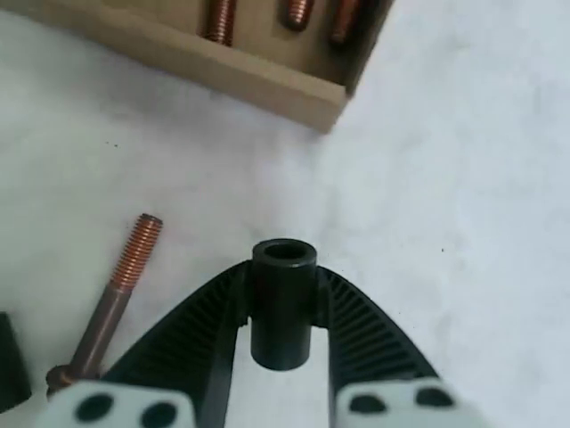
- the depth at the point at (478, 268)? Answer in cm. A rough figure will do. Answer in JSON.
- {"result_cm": 16}
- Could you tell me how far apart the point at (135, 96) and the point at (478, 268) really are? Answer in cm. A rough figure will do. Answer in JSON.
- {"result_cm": 15}
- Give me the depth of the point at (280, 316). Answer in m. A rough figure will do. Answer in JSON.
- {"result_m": 0.11}
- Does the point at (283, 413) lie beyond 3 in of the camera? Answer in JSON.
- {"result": true}
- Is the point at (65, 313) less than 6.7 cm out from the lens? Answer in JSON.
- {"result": false}
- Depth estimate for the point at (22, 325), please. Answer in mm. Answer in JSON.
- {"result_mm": 156}
